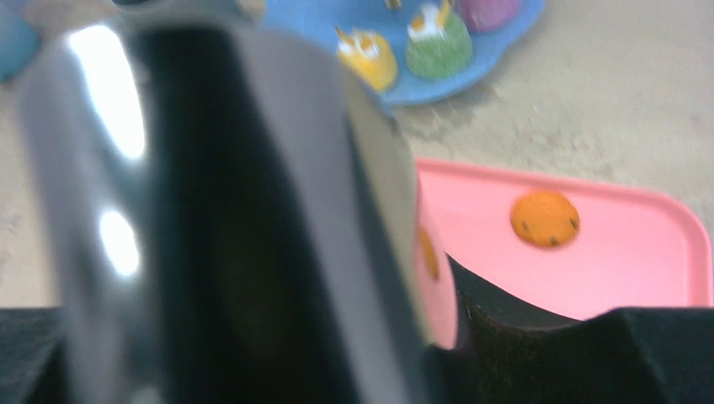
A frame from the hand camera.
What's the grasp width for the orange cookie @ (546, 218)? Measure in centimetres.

4.4 cm.

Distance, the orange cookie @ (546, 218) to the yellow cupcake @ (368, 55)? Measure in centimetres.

18.1 cm.

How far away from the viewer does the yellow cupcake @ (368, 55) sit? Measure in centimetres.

28.8 cm.

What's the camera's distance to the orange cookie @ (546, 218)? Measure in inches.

9.8 in.

